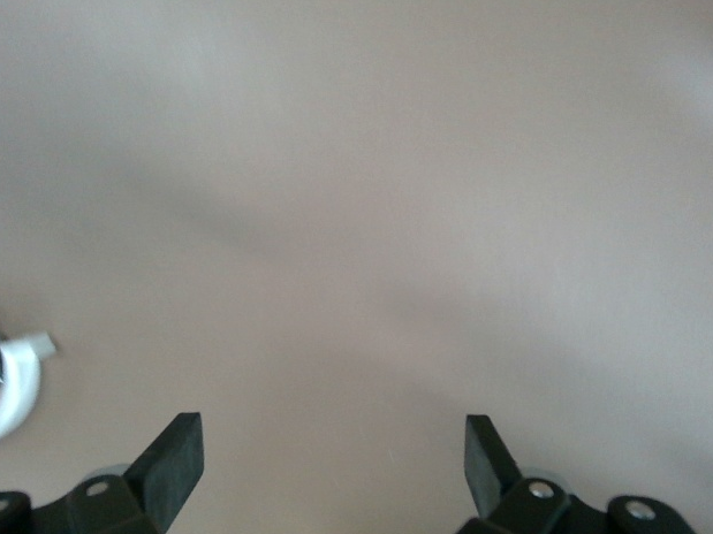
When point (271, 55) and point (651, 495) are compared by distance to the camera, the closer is point (271, 55).
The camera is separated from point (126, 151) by 37.1 cm.
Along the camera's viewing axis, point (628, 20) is 35.7 cm out.
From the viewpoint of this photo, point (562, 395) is 41.3 cm away.
